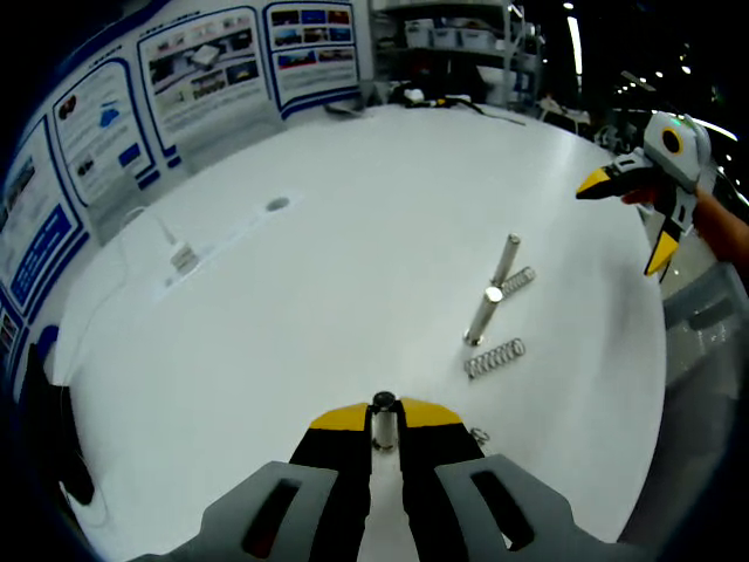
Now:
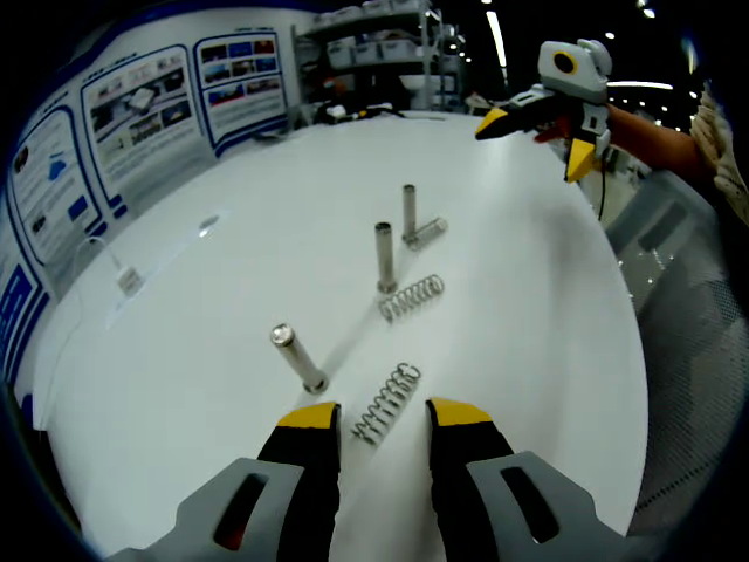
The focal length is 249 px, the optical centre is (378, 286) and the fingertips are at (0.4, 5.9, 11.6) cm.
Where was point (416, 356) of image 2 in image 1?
[482, 411]
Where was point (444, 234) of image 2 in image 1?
[529, 284]
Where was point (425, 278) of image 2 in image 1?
[509, 340]
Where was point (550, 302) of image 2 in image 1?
[600, 365]
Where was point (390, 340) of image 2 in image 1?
[468, 397]
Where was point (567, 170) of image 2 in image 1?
[649, 262]
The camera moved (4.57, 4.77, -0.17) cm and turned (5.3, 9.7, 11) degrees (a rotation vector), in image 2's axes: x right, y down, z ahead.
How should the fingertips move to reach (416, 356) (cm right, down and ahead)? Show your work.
Same point in image 1: (482, 411)
Lens distortion: too large to triangulate
Depth by eye: about 15.6 cm
Right of the camera: about 2.5 cm
Down from the camera: about 4.5 cm
Offset = (right, down, depth) - fingertips = (2.5, 4.5, 15.6) - (0.4, 5.9, 11.6) = (2.1, -1.4, 4.0) cm
Between the fingers? no
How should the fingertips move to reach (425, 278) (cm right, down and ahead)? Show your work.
Same point in image 1: (509, 340)
Lens distortion: noticeable, but triangulation still works here
With the camera's turn undone = (509, 340) rotated by (-5.3, -9.7, -11) degrees = (471, 339)
Disparity in y = 339 - 278 = 61 px
Pixels from centre = 339 - 286 = 53 px
Depth = (focal length * move down - pixels from centre * move ahead) / disparity = (249 * 4.77 - 53 * (-0.17)) / 61 = (1187.73 - (-9.01)) / 61 = 1196.74 / 61 = 19.6 cm
Right of the camera = (x - centre x) * depth / focal length = (425 - 378) * 19.6 / 249 = 3.7 cm
Down from the camera = (y - centre y) * depth / focal length = (278 - 286) * 19.6 / 249 = -0.6 cm
Offset = (right, down, depth) - fingertips = (3.7, -0.6, 19.6) - (0.4, 5.9, 11.6) = (3.3, -6.5, 8.0) cm
Between the fingers? no
